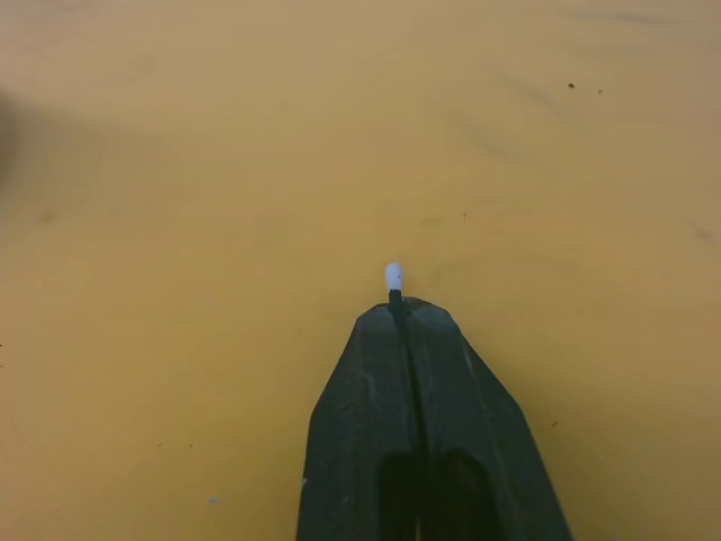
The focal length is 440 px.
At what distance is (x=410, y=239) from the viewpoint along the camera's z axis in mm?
123

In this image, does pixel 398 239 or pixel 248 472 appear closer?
pixel 248 472

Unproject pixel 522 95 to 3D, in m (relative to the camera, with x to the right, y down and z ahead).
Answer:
(0.061, -0.066, 0.167)

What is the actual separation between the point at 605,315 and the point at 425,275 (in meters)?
0.045

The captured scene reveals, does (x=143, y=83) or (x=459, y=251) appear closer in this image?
(x=459, y=251)

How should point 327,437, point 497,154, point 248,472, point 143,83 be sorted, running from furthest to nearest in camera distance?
1. point 143,83
2. point 497,154
3. point 248,472
4. point 327,437

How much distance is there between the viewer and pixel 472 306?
4.31 inches

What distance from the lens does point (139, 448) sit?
0.295 feet

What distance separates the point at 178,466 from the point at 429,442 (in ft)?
0.182

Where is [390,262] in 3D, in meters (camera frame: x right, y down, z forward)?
(0.008, -0.002, 0.118)

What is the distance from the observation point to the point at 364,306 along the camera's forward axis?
110 millimetres

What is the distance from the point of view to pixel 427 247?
0.121 meters

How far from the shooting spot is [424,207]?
13.1cm

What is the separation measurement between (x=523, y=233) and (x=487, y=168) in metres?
0.029

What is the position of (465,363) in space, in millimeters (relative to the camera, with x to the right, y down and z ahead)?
(17, 16, 72)

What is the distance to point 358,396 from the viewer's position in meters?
0.066

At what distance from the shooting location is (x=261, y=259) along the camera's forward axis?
0.119 m

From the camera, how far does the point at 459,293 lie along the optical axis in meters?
0.112

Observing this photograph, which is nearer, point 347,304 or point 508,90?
point 347,304

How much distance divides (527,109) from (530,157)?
2.8cm

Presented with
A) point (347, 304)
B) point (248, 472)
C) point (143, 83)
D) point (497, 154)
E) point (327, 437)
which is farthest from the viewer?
point (143, 83)

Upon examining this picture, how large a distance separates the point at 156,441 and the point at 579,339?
97 millimetres

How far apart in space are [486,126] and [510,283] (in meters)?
0.068
